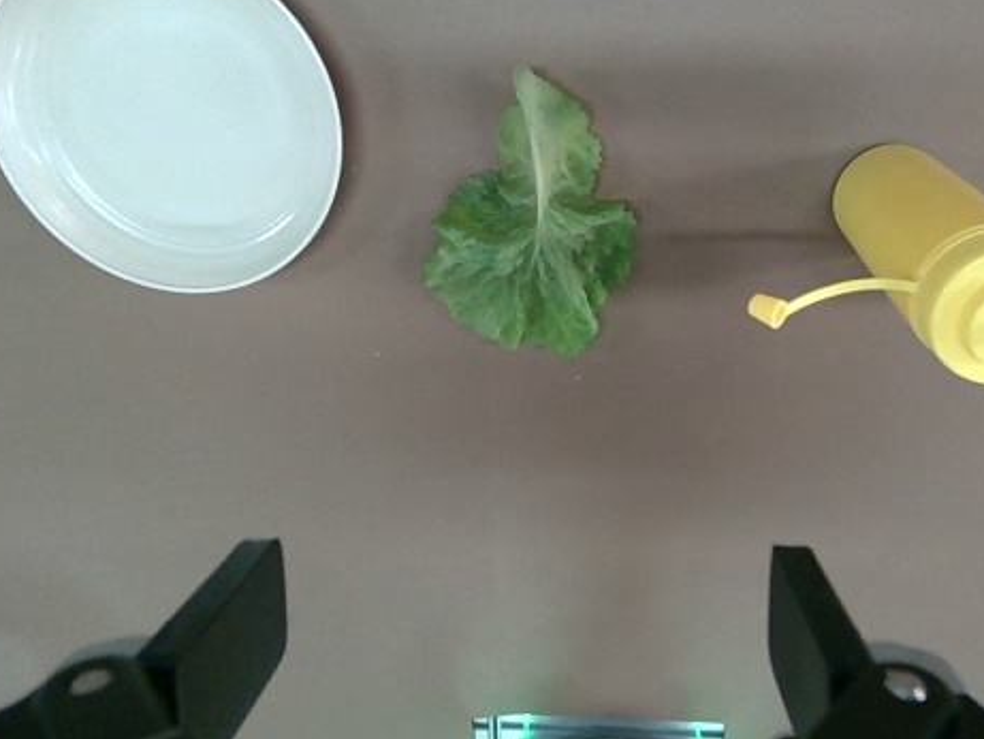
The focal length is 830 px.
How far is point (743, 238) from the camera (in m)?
0.491
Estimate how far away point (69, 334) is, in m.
0.528
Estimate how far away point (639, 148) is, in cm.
47.3
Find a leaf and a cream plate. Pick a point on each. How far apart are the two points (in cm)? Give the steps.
Leaf: pixel (530, 257), depth ≈ 47.7 cm
Cream plate: pixel (161, 107), depth ≈ 46.7 cm
Gap in the image plane ≈ 22.6 cm
Depth gap = 47.7 - 46.7 = 1.0 cm
Distance = sqrt(gap in the image plane^2 + depth gap^2) = sqrt(22.6^2 + 1.0^2) = 22.6 cm
